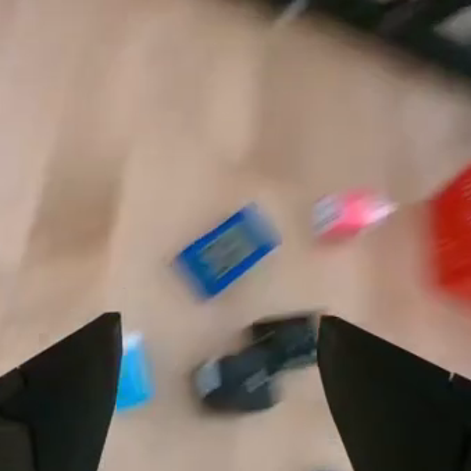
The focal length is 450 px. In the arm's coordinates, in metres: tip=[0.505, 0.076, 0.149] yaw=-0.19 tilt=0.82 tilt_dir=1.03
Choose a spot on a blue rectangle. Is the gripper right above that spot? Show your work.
Blue rectangle: pixel (224, 250)
Where the gripper would land: (99, 398)
Offset right in the image ≈ 0.072 m
Offset up in the image ≈ 0.092 m
Image right, in the arm's axes = (cos(yaw), sin(yaw)) = (cos(-0.19), sin(-0.19)) = (0.982, -0.189)
Image up, in the arm's axes = (-sin(yaw), cos(yaw)) = (0.189, 0.982)
Move = offset right × image right + offset up × image up = 0.072 × (0.982, -0.189) + 0.092 × (0.189, 0.982) = (0.088, 0.077) m
Goal = tip + move = (0.505, 0.076) + (0.088, 0.077) = (0.593, 0.153) m
Length of the move = √(0.088² + 0.077²) = 0.117 m
Lined up (within 0.02 m)? 0.117 ≥ 0.02, so no
